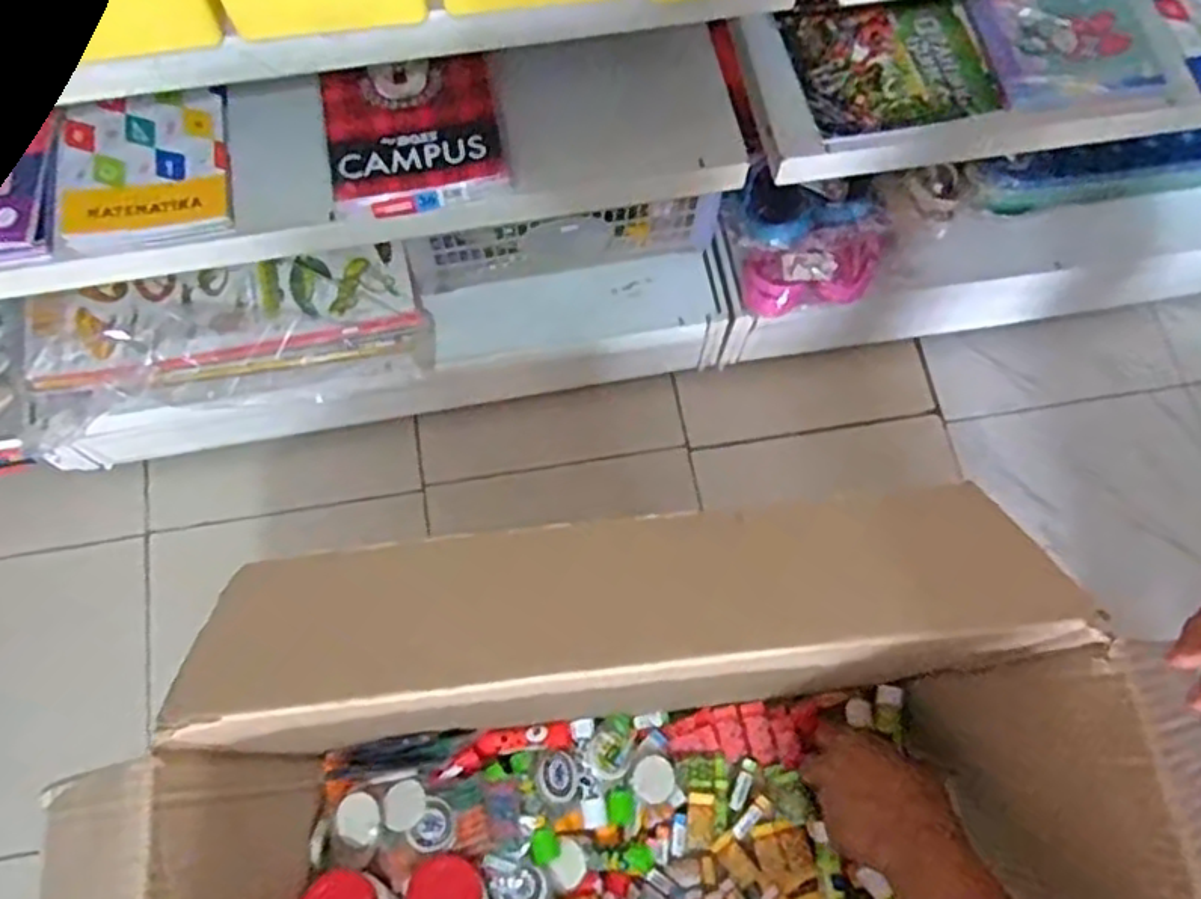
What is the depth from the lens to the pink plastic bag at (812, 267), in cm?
110.2
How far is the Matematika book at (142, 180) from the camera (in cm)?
86.6
